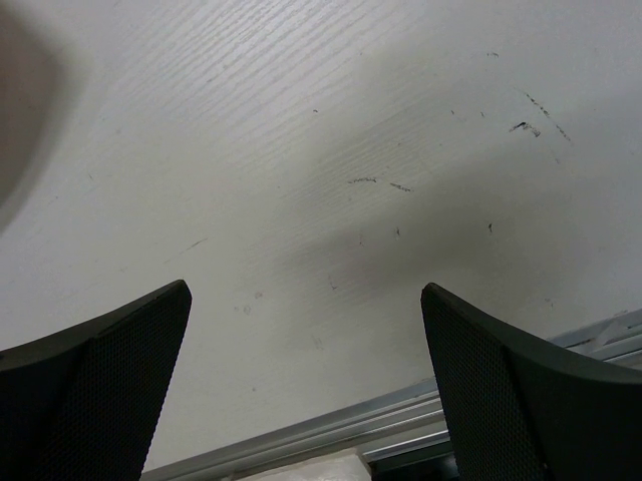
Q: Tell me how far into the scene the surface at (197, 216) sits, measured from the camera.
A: 24.4 centimeters.
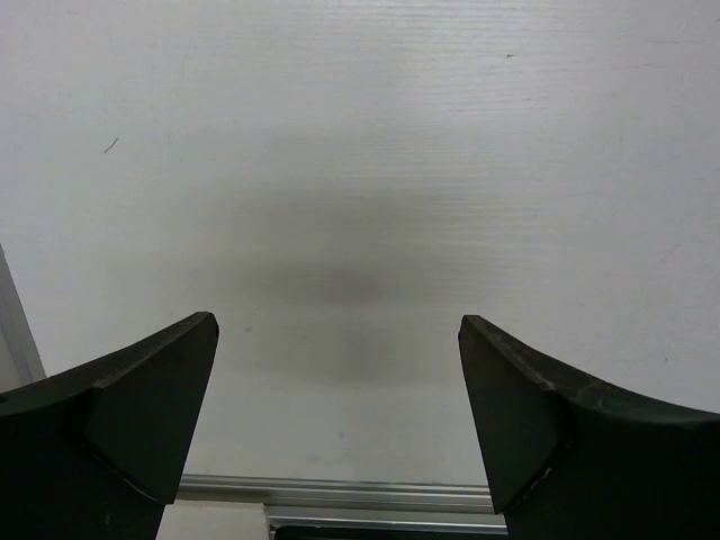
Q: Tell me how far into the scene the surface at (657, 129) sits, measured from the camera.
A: 22.7 centimeters.
